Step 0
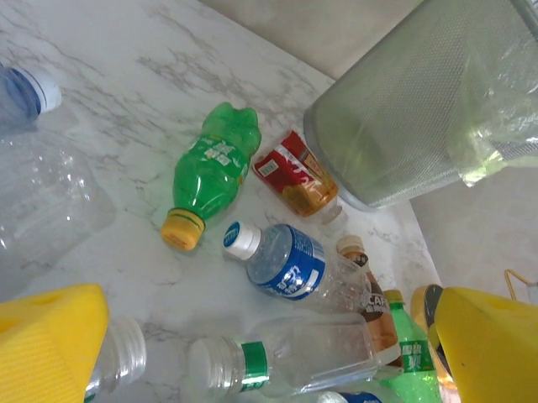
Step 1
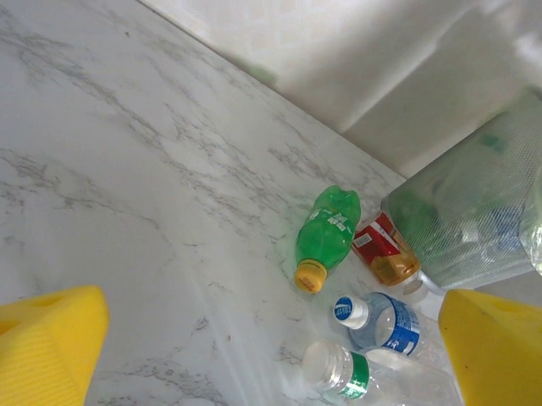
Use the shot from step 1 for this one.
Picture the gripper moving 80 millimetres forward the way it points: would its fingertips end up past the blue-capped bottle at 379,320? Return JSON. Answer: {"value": false}
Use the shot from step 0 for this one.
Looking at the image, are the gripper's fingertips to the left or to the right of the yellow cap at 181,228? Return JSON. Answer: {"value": "right"}
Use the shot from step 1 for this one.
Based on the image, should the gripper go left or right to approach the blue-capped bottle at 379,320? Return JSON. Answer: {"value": "right"}
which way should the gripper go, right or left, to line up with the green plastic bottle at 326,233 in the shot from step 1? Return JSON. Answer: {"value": "right"}
